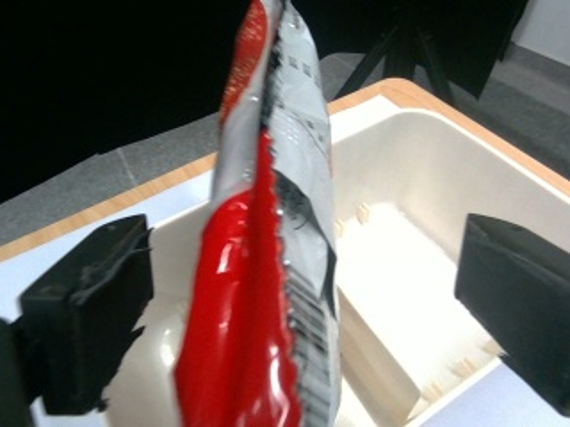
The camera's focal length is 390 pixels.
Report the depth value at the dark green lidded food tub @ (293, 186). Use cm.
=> Not in the image
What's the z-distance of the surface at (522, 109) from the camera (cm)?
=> 137.4
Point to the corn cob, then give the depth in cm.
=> Not in the image
